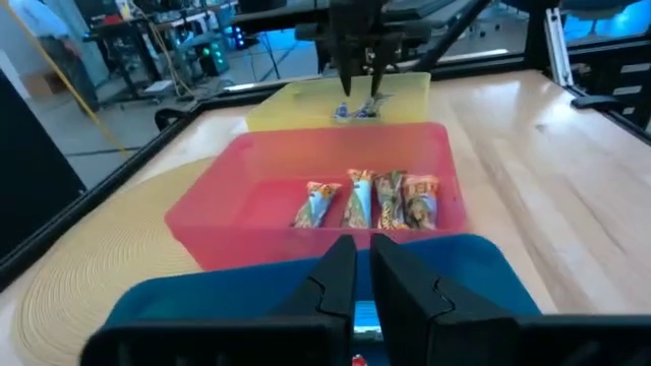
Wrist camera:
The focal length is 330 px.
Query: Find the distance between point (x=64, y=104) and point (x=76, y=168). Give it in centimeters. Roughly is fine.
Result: 232 cm or so.
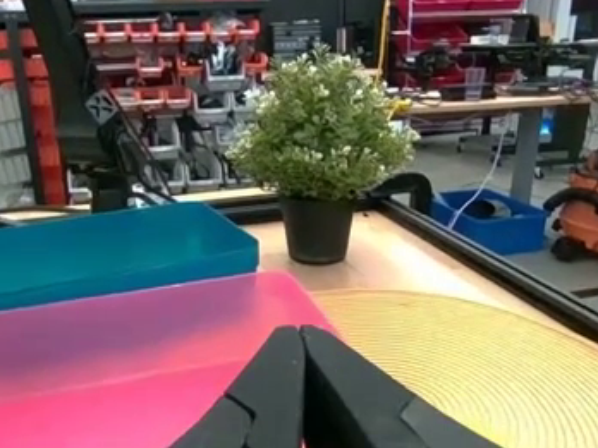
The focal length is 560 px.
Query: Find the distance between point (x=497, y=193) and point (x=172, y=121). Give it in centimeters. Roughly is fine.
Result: 203 cm or so.
